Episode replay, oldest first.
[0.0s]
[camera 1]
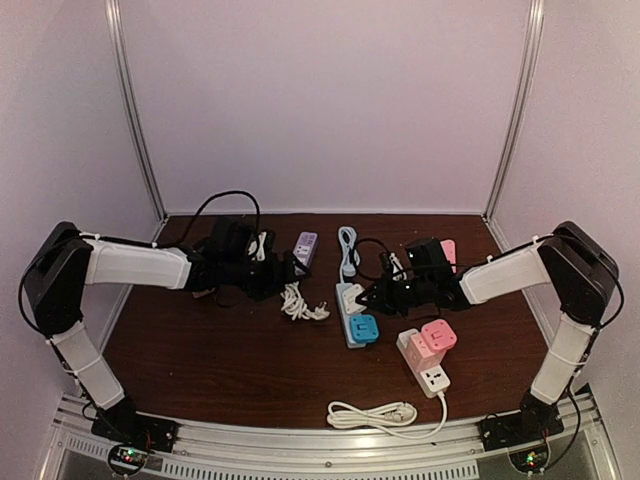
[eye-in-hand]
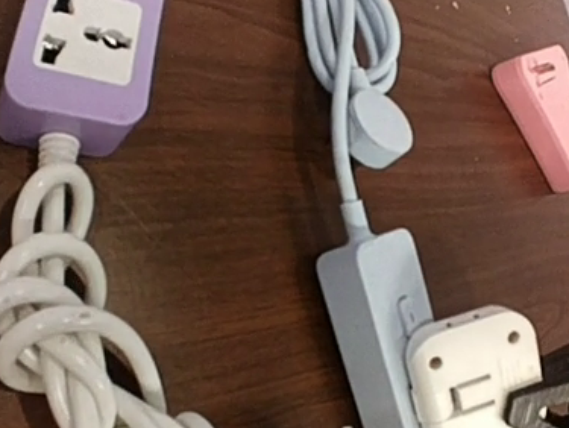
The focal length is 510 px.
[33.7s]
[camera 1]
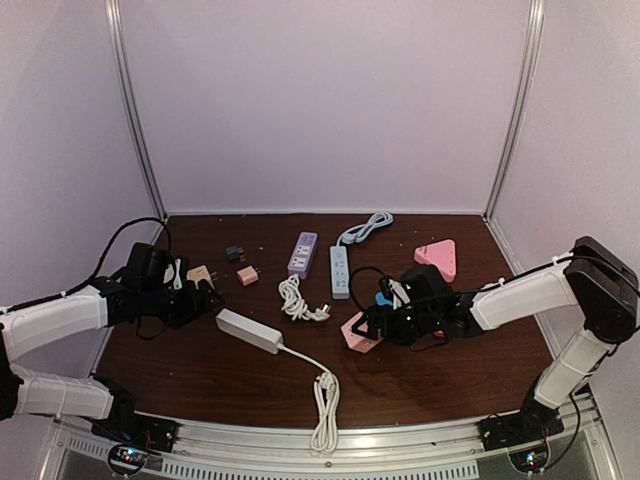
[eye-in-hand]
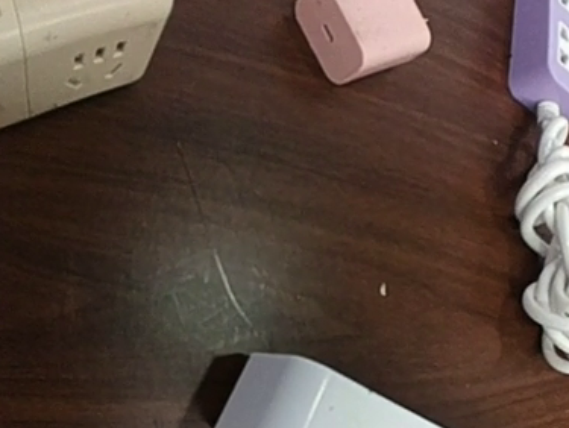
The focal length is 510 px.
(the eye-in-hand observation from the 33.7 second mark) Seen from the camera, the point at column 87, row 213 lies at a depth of 16.2 centimetres.
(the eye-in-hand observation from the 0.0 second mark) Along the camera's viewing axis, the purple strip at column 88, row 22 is 15.8 centimetres out.
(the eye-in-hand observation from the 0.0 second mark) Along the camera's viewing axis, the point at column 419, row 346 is 19.9 centimetres out.
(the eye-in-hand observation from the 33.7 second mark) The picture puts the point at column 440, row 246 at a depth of 22.1 centimetres.
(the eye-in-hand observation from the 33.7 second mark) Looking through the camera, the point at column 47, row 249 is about 15.4 centimetres away.
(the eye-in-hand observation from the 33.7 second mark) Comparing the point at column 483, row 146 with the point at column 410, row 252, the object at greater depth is the point at column 483, row 146.
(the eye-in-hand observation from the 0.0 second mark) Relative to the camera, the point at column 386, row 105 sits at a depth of 23.8 centimetres.
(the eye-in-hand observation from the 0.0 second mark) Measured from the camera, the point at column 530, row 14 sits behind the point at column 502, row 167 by 12.1 centimetres.
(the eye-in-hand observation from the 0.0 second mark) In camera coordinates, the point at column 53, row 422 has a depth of 15.1 centimetres.
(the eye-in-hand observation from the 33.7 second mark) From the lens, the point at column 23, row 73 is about 12.2 centimetres away.
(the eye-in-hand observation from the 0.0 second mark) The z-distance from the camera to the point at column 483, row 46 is 39.2 centimetres.
